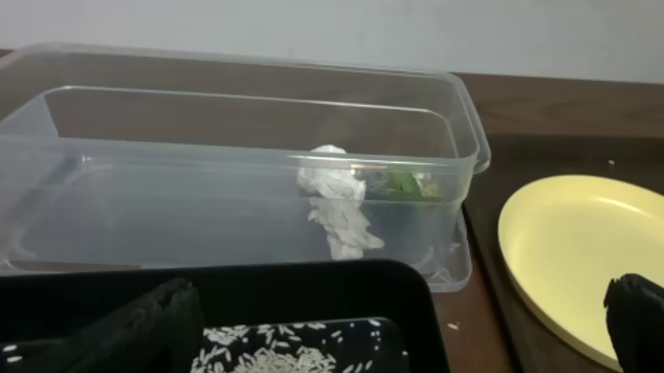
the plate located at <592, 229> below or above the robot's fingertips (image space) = above
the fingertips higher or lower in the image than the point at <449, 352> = higher
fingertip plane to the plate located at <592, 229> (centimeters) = 23
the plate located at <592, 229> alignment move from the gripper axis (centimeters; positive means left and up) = (-15, -15)
